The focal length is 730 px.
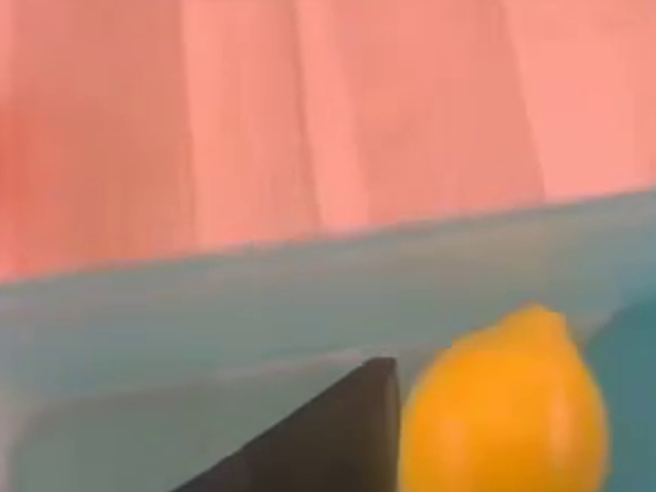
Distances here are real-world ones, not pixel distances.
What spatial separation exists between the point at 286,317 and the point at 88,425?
6.6 cm

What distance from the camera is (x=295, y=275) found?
0.134m

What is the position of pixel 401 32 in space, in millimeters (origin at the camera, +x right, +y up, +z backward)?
(22, 62, -213)

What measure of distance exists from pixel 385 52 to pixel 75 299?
0.117 m

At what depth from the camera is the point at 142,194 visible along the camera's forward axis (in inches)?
8.33

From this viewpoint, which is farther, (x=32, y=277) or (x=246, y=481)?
(x=32, y=277)

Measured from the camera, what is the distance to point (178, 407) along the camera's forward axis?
0.623ft

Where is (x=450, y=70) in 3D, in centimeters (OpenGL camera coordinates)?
(3.5, 5.0, -20.8)

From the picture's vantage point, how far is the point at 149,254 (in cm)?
20.9

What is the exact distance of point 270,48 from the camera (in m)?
0.219

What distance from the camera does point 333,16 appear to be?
0.218 meters

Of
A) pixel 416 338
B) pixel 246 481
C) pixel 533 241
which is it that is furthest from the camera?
pixel 416 338

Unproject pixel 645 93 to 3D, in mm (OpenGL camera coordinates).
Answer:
(90, 44, -197)

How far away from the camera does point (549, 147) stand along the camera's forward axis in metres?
0.198

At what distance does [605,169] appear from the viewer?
0.194 meters

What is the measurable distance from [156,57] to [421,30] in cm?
7.6

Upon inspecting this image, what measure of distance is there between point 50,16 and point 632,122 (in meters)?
0.171

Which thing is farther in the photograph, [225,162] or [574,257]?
[225,162]

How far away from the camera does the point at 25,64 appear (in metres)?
0.229

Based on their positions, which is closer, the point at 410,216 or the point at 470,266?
the point at 470,266

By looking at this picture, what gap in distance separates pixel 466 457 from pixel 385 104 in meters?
0.120

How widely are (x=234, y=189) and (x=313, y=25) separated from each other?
54 millimetres

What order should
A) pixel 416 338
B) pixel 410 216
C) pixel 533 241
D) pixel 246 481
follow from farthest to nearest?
pixel 410 216 → pixel 416 338 → pixel 533 241 → pixel 246 481
